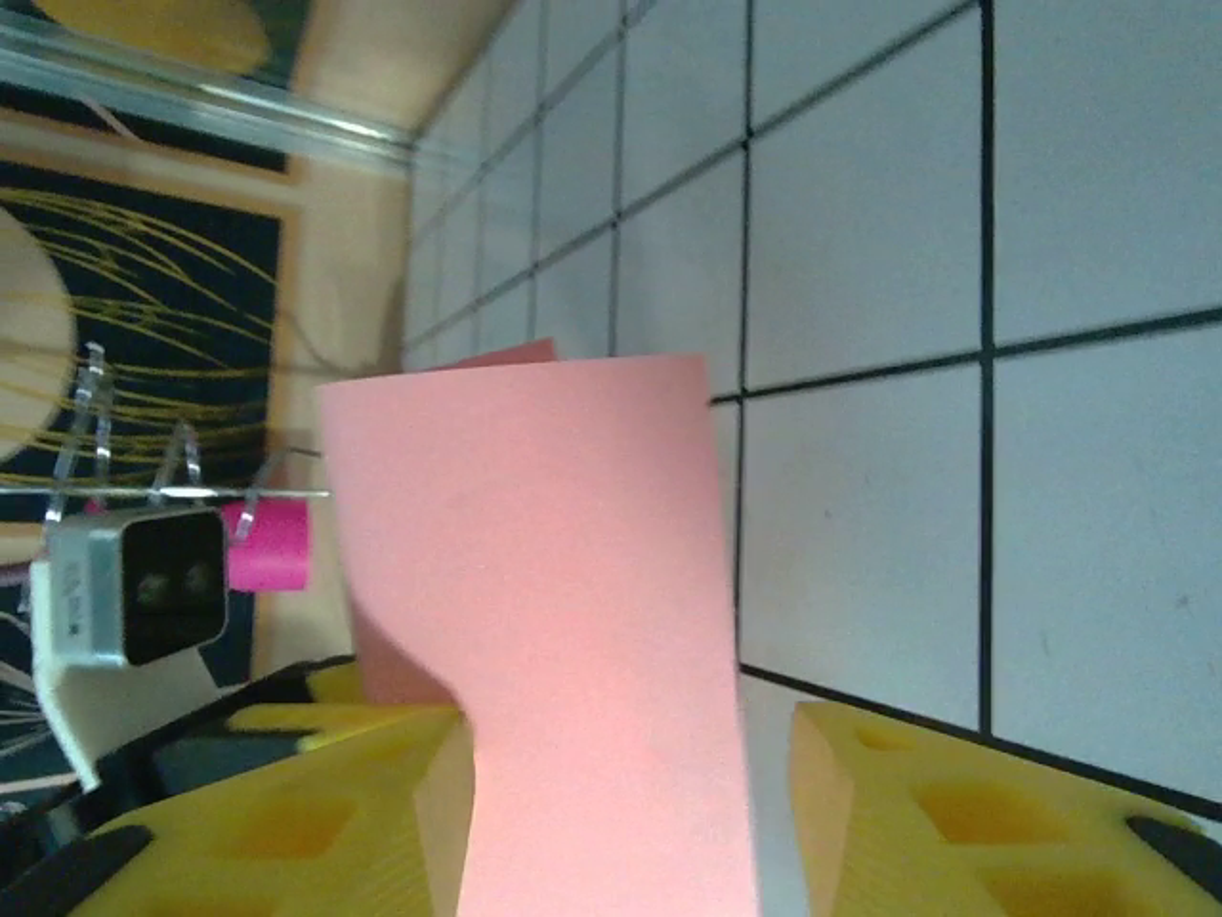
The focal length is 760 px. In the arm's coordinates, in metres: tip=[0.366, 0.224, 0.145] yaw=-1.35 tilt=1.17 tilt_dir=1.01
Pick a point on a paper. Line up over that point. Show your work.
Paper: at (554, 574)
Going straight down, the gripper lands at: (1167, 695)
Gap right in the picture ≈ -0.098 m
Gap up in the picture ≈ 0.032 m
Picture right, in the arm's axes = (cos(yaw), sin(yaw)) = (cos(-1.35), sin(-1.35)) = (0.219, -0.976)
Picture up, in the arm's axes = (-sin(yaw), cos(yaw)) = (0.976, 0.219)
Move = gap right × picture right + gap up × picture up = -0.098 × (0.219, -0.976) + 0.032 × (0.976, 0.219) = (0.010, 0.103) m
Target = tip + move = (0.366, 0.224) + (0.010, 0.103) = (0.376, 0.327) m
Distance to move = √(0.010² + 0.103²) = 0.103 m
Lined up before the move (within 0.02 m)? 0.103 ≥ 0.02, so no
